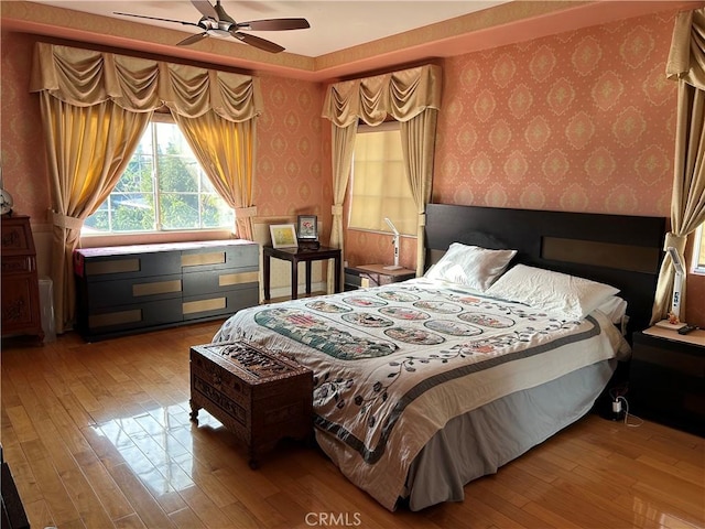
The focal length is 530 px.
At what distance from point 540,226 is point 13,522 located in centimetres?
365

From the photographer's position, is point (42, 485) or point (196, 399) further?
point (196, 399)

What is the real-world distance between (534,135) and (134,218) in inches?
145

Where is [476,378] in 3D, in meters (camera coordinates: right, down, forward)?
(0.60, 0.55, 2.55)

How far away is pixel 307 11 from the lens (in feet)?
13.1

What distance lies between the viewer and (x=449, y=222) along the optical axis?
185 inches

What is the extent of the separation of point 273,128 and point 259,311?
290 cm

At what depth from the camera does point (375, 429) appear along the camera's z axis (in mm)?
2408

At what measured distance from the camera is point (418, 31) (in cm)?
436

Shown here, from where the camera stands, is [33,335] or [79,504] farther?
[33,335]

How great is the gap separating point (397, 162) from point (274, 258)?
1.74 m

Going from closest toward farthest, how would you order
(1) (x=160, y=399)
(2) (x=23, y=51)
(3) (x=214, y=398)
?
(3) (x=214, y=398) < (1) (x=160, y=399) < (2) (x=23, y=51)

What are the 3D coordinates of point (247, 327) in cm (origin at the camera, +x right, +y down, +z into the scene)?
(-66, 40, 334)

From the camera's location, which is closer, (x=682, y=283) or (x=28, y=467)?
(x=28, y=467)

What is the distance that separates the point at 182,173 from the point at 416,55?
2560 millimetres

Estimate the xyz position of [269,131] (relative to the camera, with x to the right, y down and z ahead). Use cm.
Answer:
(-90, -144, 577)

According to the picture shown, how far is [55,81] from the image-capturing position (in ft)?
14.0

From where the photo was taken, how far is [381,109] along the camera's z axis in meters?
5.14

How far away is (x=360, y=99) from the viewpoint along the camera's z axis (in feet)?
17.6

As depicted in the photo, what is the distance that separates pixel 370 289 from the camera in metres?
4.23

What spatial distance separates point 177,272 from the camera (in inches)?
191

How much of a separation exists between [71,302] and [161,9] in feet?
8.39

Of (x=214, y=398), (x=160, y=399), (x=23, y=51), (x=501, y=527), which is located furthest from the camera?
(x=23, y=51)
